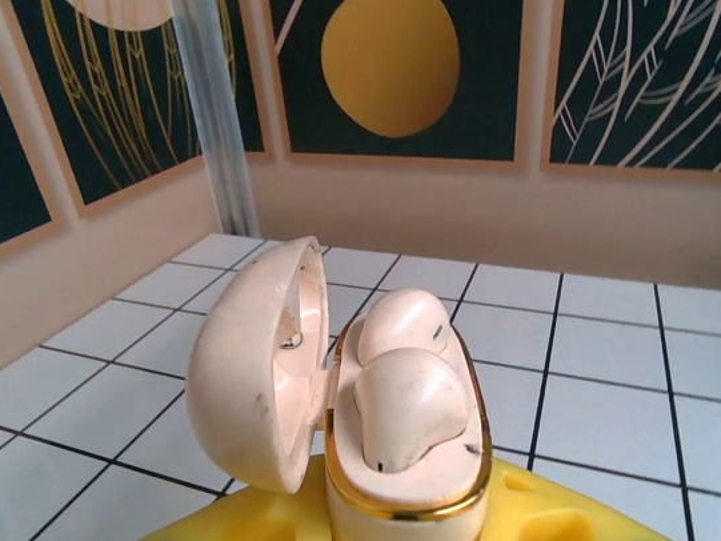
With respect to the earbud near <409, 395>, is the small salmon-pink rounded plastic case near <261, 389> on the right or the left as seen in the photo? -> left
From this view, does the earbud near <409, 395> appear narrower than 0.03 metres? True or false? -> true
